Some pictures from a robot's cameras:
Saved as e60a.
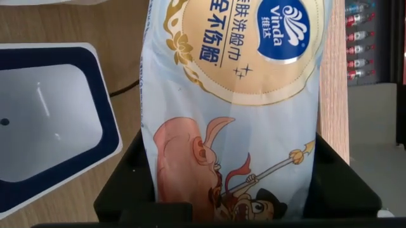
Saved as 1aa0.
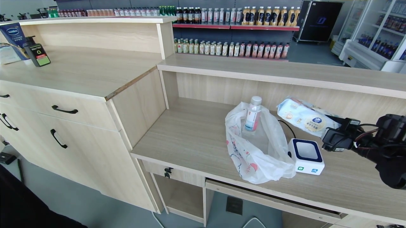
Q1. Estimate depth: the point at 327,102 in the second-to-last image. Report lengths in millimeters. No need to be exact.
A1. 199 mm

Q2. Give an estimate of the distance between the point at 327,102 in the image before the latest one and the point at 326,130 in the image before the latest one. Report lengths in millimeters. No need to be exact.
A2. 29 mm

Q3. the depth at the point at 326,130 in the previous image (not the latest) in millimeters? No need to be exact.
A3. 205 mm

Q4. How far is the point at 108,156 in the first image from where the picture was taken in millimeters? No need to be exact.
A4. 248 mm

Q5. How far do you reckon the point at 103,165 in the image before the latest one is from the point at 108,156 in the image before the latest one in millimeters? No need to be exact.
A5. 11 mm

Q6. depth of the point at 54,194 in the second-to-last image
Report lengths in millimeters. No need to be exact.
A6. 190 mm

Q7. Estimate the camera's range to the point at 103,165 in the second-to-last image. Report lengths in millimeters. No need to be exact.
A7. 240 mm

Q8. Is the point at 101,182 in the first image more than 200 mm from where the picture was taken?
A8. yes

